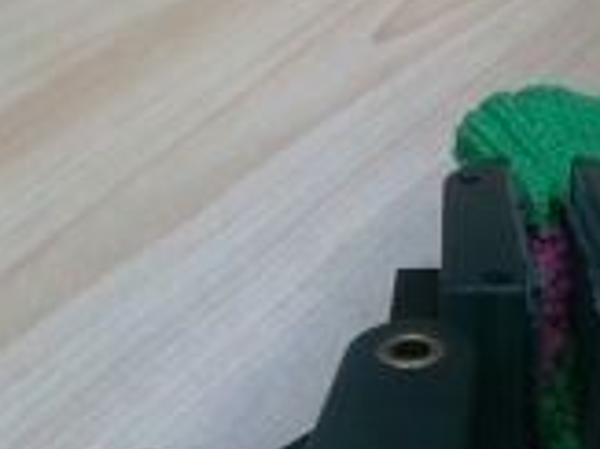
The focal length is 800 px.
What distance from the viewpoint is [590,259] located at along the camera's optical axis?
0.088 m

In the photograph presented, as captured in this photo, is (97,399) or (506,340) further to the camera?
(97,399)

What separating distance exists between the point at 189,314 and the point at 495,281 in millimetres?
83

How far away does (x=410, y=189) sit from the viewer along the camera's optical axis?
163 millimetres

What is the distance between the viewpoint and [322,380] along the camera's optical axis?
143mm

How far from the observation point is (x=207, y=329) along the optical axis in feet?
0.499

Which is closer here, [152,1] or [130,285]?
[130,285]

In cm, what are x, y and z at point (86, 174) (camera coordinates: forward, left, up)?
(17.4, 4.1, 1.0)

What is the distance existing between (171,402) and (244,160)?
52mm

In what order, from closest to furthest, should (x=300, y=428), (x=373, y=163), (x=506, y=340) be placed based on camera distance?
(x=506, y=340) → (x=300, y=428) → (x=373, y=163)

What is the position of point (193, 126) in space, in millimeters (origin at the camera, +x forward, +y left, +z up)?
(177, 21, 20)

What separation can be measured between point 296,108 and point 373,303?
0.164 feet

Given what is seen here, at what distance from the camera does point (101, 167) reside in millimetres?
174

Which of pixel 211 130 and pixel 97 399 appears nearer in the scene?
pixel 97 399

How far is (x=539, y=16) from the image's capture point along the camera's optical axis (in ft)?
0.607

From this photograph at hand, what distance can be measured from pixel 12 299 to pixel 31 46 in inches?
2.50

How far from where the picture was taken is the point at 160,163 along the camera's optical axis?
6.82 inches

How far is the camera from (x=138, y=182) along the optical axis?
6.74 inches

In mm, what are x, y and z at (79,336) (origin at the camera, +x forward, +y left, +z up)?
(154, 38, -20)

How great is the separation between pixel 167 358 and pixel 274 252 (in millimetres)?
27

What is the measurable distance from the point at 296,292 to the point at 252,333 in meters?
0.011

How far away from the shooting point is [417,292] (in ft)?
0.322

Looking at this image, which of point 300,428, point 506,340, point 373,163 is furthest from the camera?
point 373,163
